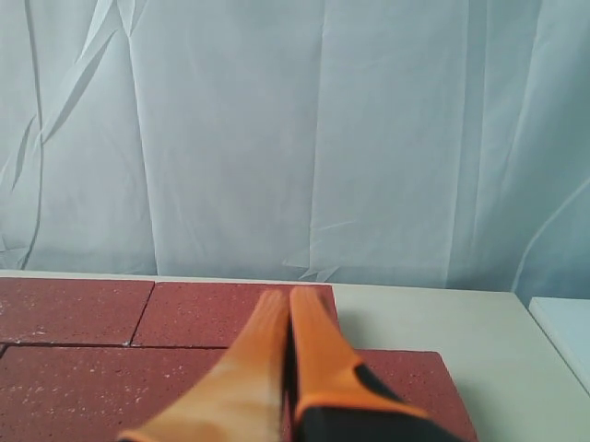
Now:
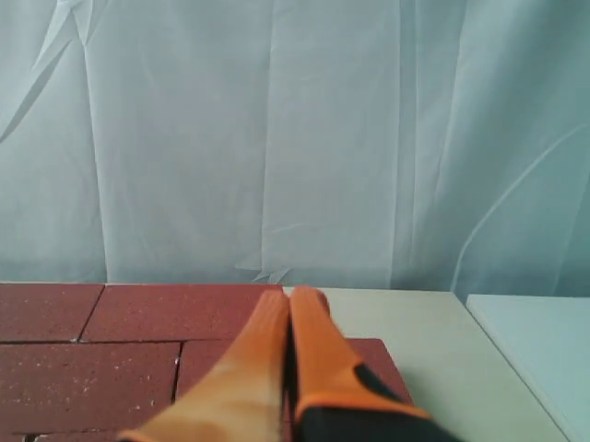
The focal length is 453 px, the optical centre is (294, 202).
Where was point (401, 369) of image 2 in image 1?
[459, 381]
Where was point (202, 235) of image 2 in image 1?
[249, 229]
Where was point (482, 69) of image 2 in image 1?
[561, 52]
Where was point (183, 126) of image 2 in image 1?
[230, 119]
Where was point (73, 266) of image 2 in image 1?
[123, 257]
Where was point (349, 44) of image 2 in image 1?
[410, 28]
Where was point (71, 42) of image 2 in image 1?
[115, 33]
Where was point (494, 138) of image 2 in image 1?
[571, 129]
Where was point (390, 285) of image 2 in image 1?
[446, 285]
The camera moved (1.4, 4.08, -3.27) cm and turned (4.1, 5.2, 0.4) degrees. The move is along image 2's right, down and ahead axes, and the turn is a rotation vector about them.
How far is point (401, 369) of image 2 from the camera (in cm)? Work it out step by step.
In image 1: (459, 381)
Lens distortion: small
Corrected for the turn = (459, 381) rotated by (-4.1, -5.2, -0.4) degrees = (419, 413)
Disparity in y = 413 - 369 = 44 px
Pixels from centre = 413 - 202 = 211 px
Depth = (focal length * move down - pixels from centre * move ahead) / disparity = (453 * 4.08 - 211 * (-3.27)) / 44 = (1848.24 - (-689.97)) / 44 = 2538.21 / 44 = 57.7 cm
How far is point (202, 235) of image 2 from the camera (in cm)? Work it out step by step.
In image 1: (249, 229)
Lens distortion: small
Corrected for the turn = (249, 229) rotated by (-4.1, -5.2, -0.4) degrees = (207, 263)
Disparity in y = 263 - 235 = 28 px
Pixels from centre = 263 - 202 = 61 px
Depth = (focal length * move down - pixels from centre * move ahead) / disparity = (453 * 4.08 - 61 * (-3.27)) / 28 = (1848.24 - (-199.47)) / 28 = 2047.71 / 28 = 73.1 cm
